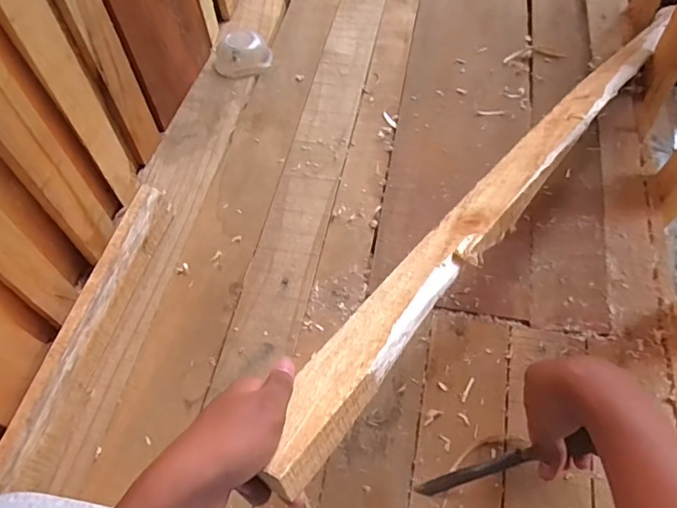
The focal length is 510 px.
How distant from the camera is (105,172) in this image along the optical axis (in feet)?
2.160

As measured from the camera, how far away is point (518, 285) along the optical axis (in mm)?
640

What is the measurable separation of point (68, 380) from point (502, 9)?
0.924 meters

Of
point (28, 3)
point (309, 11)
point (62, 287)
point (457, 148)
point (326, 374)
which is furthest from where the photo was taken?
point (309, 11)

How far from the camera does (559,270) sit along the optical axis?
64.8 centimetres

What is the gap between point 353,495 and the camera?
0.524 meters

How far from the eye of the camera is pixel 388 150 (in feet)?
2.508

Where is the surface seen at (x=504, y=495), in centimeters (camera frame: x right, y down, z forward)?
(16.7, 24.4, 52.8)

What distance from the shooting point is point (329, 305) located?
24.99 inches

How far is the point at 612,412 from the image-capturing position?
14.25 inches

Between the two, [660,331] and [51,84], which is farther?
[660,331]

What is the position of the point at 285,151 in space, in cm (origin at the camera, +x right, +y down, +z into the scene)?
(-8.1, -15.4, 77.0)

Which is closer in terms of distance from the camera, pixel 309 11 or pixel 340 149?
pixel 340 149

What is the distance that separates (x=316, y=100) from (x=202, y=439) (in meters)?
0.628

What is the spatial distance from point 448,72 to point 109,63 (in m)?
0.521

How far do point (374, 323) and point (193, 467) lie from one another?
0.605ft

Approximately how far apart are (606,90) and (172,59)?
624 mm

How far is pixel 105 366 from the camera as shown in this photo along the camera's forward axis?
1.944 ft

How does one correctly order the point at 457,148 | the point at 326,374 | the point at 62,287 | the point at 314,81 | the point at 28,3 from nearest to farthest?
the point at 326,374
the point at 28,3
the point at 62,287
the point at 457,148
the point at 314,81

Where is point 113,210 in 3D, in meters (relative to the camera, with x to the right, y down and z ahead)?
(-0.312, -0.060, 0.699)

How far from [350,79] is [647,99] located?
457 mm

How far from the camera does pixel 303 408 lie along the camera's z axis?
0.375 m
